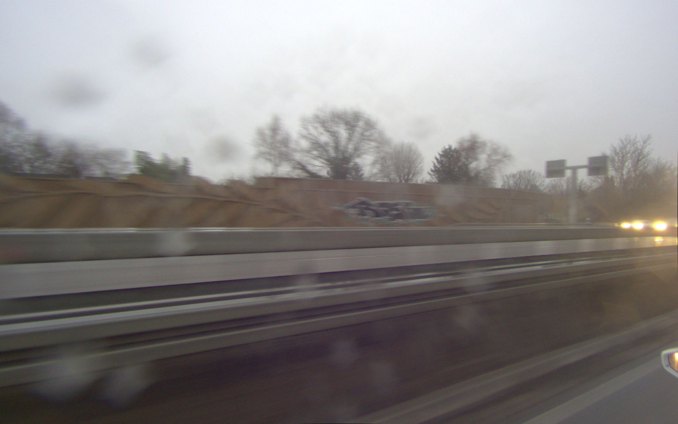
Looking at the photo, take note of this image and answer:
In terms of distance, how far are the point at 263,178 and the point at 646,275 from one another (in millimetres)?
36065

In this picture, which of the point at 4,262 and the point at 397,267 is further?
the point at 397,267

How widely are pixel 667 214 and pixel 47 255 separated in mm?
43545

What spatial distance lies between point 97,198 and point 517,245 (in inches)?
910

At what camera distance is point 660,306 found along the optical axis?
18.7ft

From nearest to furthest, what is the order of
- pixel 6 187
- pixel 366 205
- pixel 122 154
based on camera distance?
pixel 6 187, pixel 366 205, pixel 122 154

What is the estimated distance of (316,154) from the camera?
44.5 m

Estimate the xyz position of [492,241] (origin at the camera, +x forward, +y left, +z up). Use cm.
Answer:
(442, -192, -33)

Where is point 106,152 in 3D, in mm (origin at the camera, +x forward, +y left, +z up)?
(42110, 28484, 7199)

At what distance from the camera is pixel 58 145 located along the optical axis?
1850 inches

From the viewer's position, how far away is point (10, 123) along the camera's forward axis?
48144mm

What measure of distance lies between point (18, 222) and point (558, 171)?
151 feet

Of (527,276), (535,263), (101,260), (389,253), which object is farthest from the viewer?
(535,263)

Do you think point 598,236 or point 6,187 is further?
point 6,187

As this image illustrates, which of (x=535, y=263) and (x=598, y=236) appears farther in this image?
(x=598, y=236)

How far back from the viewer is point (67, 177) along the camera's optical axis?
2001cm

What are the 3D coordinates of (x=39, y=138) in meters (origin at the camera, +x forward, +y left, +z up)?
(45.71, 39.70, 9.62)

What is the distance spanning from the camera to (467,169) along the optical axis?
50191 mm

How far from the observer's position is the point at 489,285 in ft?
13.8

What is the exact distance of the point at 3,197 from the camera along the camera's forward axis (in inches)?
746

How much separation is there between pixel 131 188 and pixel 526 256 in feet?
72.8

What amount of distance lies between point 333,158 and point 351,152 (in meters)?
2.35

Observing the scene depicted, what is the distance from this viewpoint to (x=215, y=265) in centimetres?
273
